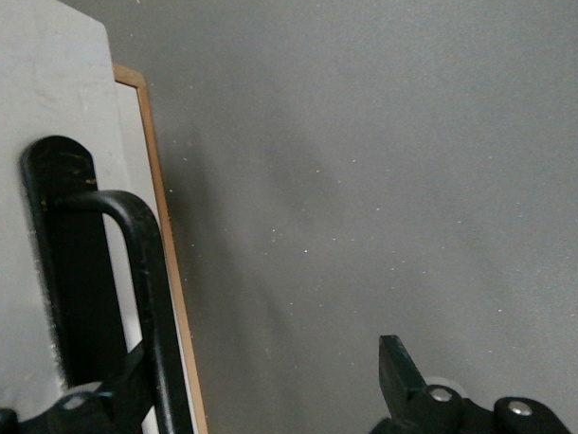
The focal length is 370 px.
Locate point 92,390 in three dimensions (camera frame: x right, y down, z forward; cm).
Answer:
(-6.7, 5.9, 12.4)

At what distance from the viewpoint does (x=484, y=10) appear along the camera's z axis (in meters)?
0.224

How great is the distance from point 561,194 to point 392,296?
0.126 meters

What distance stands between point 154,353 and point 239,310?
0.177 m

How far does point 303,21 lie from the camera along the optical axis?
25.5 cm

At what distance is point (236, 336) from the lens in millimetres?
304

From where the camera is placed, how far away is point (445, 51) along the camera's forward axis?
233 mm

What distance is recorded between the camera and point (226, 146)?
11.16 inches

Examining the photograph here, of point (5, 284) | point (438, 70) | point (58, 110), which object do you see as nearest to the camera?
point (5, 284)

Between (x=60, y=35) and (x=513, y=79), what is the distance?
24.4 cm

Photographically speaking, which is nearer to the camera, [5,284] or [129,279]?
[5,284]

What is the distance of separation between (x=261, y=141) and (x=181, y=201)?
3.28 inches

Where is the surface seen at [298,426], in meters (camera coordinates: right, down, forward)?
(0.008, 0.174, 0.301)

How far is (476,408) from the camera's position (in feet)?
0.340

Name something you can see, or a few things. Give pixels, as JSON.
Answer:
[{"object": "black wire handle", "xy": [147, 274]}]

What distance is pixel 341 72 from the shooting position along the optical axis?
0.253 metres

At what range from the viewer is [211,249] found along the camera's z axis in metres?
0.299

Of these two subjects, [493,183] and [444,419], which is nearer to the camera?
[444,419]
